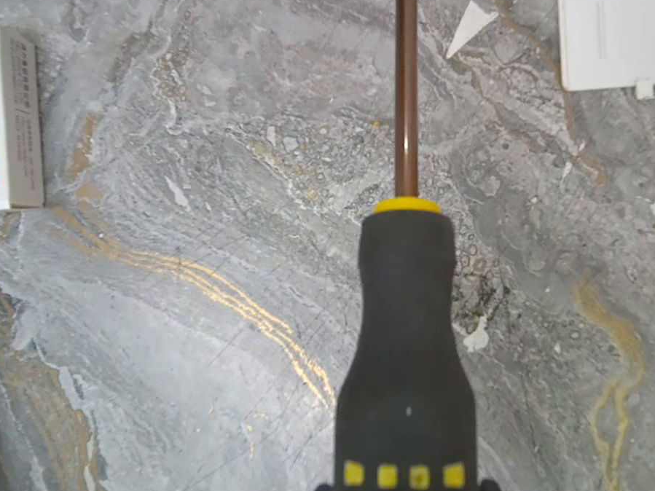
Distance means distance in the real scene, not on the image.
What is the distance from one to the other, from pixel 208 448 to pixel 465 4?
162 millimetres

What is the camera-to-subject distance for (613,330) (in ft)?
0.46

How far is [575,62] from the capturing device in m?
0.14

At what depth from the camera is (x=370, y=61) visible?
0.526ft

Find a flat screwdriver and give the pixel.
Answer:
(407,67)

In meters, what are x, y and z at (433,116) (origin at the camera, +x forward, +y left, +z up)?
(0.155, -0.035, 0.039)

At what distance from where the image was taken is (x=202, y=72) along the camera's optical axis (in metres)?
0.18

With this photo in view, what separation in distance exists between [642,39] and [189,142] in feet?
0.50

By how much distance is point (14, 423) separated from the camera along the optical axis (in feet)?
0.64

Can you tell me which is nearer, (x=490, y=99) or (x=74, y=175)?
(x=490, y=99)

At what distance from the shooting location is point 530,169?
0.15 meters

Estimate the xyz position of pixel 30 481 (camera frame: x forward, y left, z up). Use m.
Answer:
(0.192, 0.101, -0.077)

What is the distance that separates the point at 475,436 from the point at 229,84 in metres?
0.14

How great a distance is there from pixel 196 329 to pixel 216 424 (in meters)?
0.03

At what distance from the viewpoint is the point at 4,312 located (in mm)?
196

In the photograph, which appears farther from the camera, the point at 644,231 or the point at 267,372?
the point at 267,372

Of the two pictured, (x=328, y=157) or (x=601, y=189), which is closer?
(x=601, y=189)

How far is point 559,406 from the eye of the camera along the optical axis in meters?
0.14
